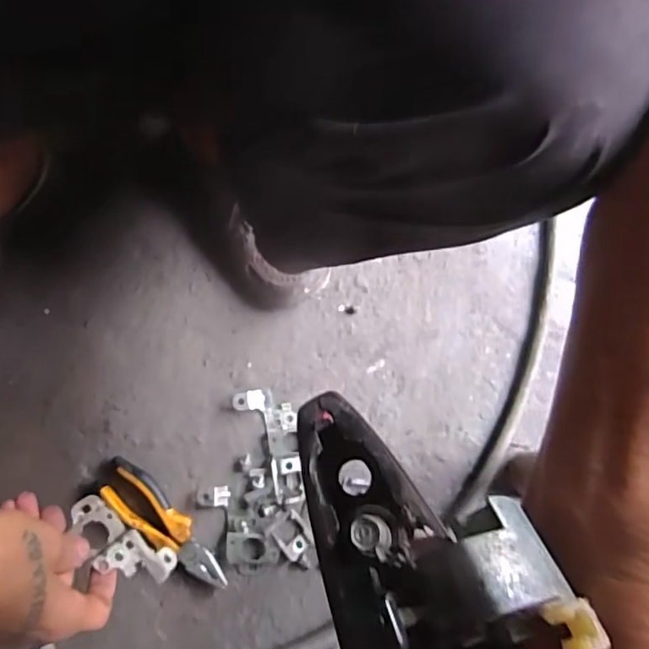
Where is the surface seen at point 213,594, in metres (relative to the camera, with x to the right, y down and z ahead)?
(-0.114, 0.268, 0.527)

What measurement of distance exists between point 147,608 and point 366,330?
0.36 meters

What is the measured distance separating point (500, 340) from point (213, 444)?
331 millimetres

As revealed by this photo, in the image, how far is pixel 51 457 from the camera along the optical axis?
0.52 m

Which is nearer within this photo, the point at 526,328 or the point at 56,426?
the point at 56,426

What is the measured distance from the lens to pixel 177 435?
0.55 meters

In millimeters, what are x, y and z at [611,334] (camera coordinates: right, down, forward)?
(96, 3, 204)

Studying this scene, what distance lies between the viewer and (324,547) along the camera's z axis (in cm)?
18.6

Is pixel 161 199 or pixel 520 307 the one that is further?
pixel 520 307

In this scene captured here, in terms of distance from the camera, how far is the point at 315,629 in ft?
1.75

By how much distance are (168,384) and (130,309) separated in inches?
3.75

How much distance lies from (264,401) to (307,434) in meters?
0.37

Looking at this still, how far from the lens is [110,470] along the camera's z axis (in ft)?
1.74

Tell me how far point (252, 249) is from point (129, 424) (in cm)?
22.9

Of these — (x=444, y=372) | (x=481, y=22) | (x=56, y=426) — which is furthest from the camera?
(x=444, y=372)

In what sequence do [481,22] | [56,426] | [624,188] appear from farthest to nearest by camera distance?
[56,426], [624,188], [481,22]

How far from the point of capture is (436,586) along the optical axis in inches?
6.09

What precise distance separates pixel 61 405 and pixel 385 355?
0.36m

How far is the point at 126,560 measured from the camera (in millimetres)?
384

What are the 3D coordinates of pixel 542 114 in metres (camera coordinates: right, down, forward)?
(0.076, -0.076, 0.205)

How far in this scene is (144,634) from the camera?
1.668 ft

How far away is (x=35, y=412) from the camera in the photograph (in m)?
0.54

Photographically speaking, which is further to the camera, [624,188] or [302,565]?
[302,565]
